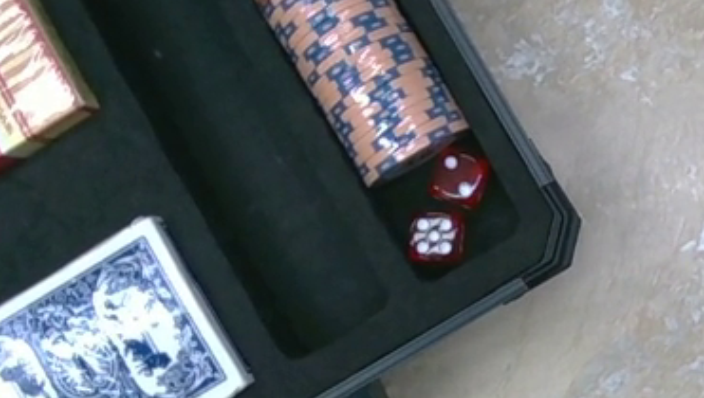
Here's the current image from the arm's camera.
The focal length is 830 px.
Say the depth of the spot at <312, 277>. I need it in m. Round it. Around 0.31 metres.
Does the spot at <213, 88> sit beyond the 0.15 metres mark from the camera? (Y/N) Y.
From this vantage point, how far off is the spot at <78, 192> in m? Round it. Around 0.30 metres.
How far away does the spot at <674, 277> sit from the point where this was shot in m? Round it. Around 0.30 metres.
